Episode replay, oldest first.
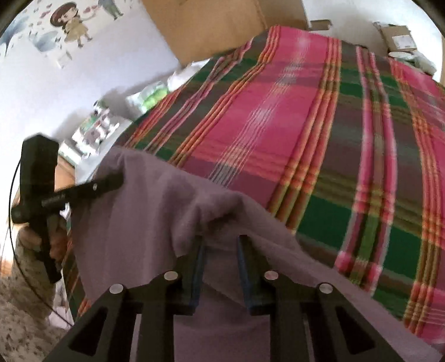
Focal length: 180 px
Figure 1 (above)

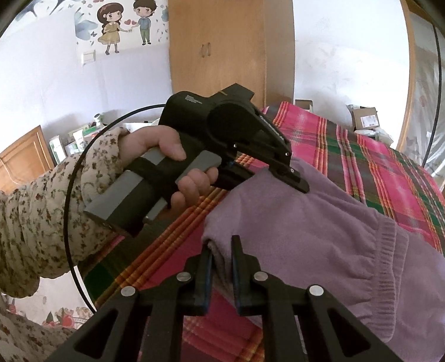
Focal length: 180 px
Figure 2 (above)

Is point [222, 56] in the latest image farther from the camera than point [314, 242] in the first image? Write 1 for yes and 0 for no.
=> 1
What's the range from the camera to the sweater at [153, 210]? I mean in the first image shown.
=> 14.6 centimeters
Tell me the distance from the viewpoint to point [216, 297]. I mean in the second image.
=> 13.6 centimeters
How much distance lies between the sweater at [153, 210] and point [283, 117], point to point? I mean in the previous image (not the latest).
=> 16.9 centimeters
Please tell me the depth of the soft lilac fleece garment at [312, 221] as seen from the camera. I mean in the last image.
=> 16.0 centimeters
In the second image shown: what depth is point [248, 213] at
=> 16.4 centimeters
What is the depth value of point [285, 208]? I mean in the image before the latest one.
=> 13.3 centimeters
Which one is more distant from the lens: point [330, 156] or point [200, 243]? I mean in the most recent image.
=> Point [330, 156]
